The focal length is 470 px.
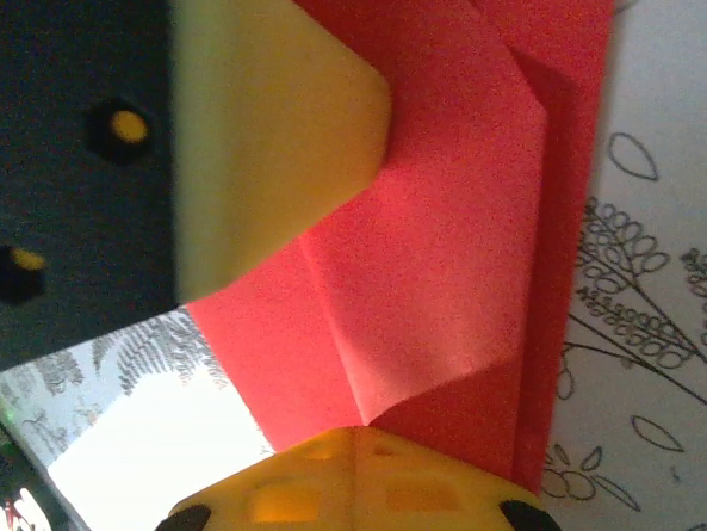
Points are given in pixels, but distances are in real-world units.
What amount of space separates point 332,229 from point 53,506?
32.9 cm

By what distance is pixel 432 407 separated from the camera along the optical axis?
0.078 metres

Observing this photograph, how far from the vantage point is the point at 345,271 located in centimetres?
8.1

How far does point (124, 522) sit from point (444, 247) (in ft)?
0.757

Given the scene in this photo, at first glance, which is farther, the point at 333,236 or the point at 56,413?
the point at 56,413

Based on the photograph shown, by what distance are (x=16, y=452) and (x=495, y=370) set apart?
0.375 m

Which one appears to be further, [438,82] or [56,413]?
[56,413]

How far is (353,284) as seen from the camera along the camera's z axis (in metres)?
0.081

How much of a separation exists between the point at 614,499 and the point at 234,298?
80 millimetres

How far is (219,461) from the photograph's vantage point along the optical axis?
0.462ft

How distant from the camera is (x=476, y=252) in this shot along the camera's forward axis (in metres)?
0.067

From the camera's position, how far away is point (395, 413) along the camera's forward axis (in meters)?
0.083

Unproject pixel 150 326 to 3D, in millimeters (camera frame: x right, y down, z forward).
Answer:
(-63, 19, 143)

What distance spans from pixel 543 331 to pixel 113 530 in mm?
258

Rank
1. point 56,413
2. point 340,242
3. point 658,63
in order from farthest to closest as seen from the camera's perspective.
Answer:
1. point 56,413
2. point 340,242
3. point 658,63

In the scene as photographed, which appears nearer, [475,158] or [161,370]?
[475,158]

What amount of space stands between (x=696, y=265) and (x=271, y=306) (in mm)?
72

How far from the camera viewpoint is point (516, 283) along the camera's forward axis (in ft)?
0.212

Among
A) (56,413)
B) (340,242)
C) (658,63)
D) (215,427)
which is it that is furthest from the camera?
(56,413)

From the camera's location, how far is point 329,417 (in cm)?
9.6

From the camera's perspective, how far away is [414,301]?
0.074m

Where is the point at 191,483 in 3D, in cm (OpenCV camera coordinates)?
(-5.6, 7.6, 15.8)

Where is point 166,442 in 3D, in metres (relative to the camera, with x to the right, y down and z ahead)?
(-0.066, 0.062, 0.161)
